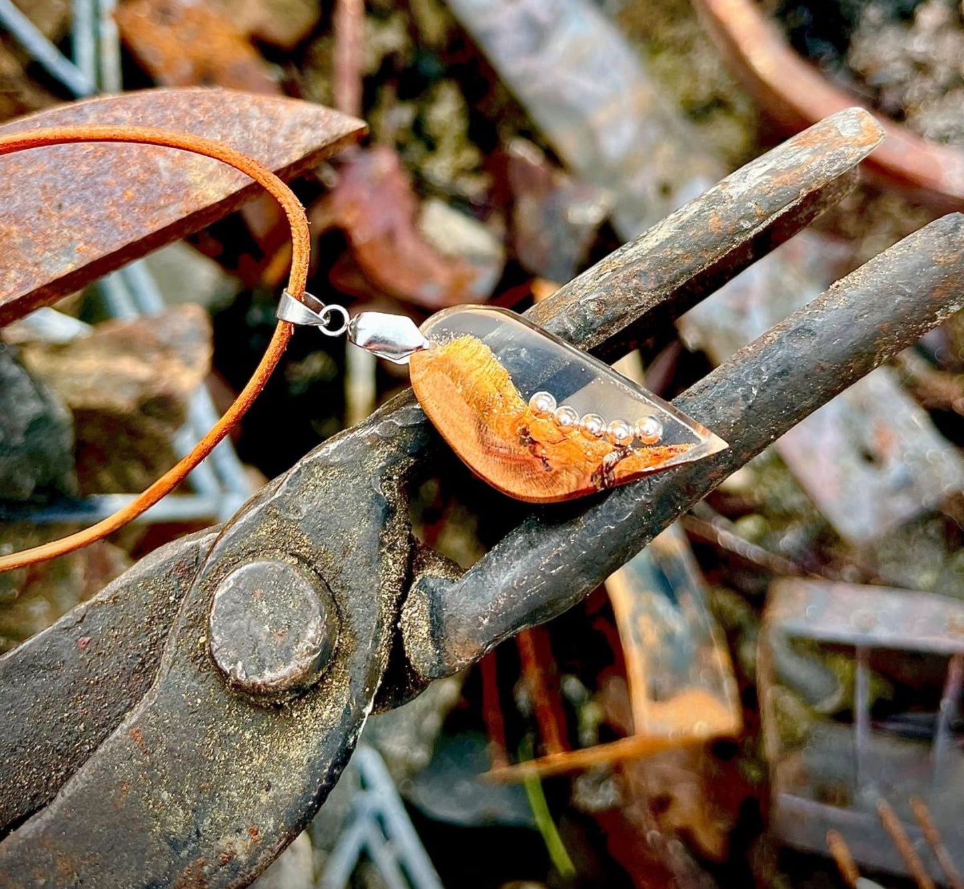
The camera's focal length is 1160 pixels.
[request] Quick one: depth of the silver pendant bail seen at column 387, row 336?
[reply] 5.9 inches.
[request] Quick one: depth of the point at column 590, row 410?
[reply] 5.5 inches.
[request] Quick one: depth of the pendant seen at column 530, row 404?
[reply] 5.5 inches.
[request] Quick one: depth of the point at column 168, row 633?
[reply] 6.0 inches.
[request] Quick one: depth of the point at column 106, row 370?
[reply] 8.5 inches.
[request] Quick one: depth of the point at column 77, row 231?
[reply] 6.7 inches.
